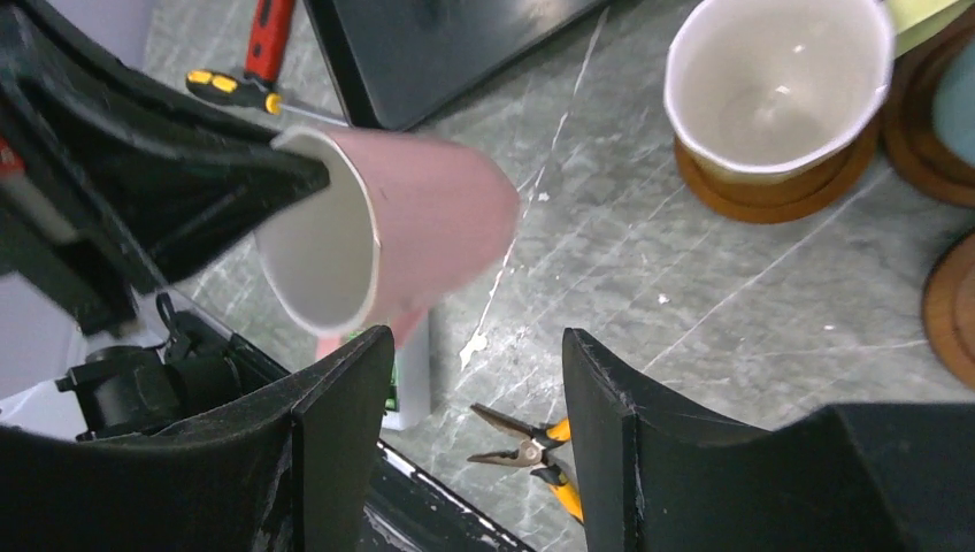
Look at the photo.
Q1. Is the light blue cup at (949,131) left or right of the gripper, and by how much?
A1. Right: 22.4 centimeters

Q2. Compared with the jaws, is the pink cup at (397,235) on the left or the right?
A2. Left

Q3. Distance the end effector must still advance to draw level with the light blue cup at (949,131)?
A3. 12.5 centimeters

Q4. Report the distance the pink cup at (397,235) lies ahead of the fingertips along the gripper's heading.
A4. 4.8 centimeters

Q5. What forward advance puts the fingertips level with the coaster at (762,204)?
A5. 14.7 centimeters

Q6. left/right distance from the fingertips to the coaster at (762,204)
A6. Right: 16.8 centimeters

